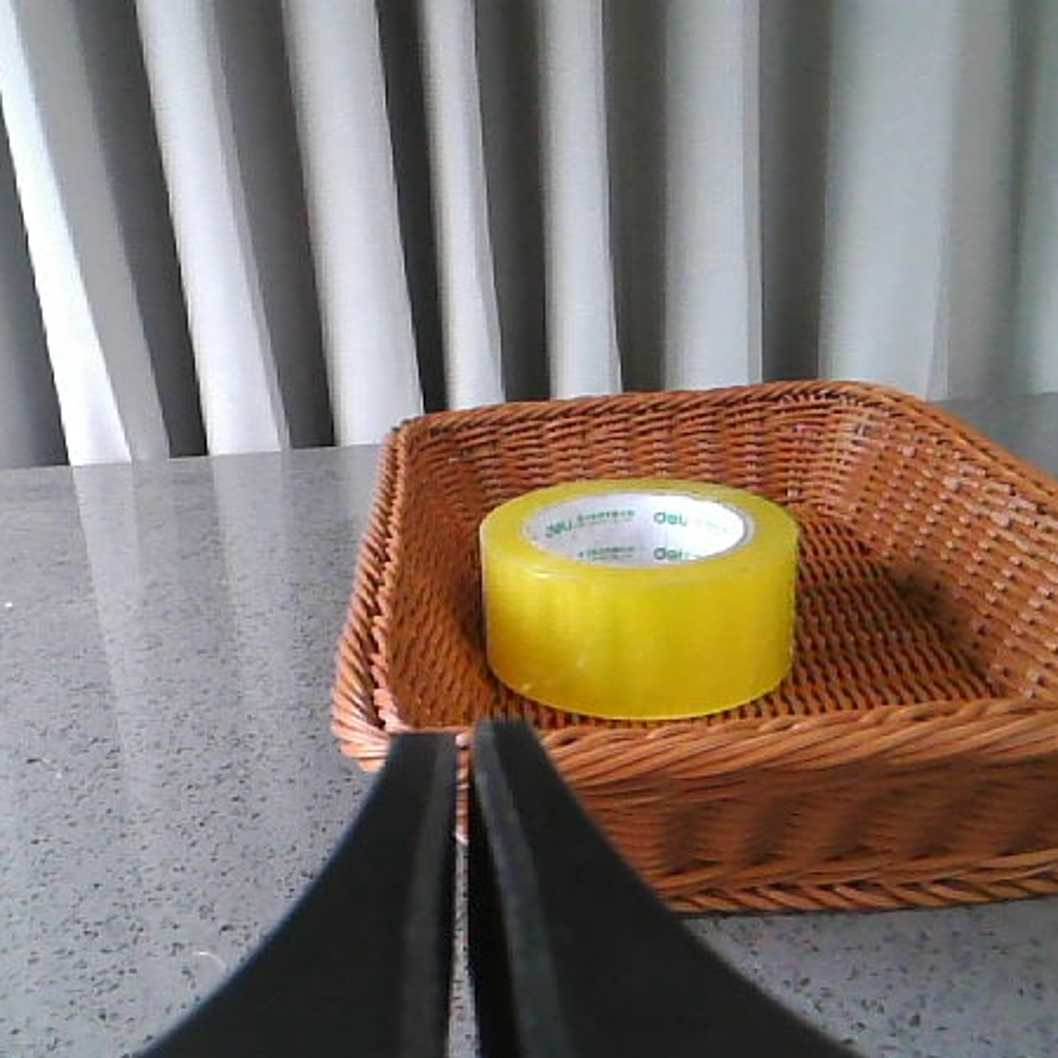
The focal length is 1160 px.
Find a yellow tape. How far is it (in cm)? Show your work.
Pixel: (635, 593)
Edge pixels: (485, 599), (793, 599)
Span in the image = 793 - 485 = 308 px
Actual span ≈ 10.2 cm
Distance = focal length · actual span / span in the image = 1160 · 10.2 / 308 = 38.4 cm
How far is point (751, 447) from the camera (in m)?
0.557
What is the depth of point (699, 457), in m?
0.557
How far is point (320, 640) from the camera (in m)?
0.485
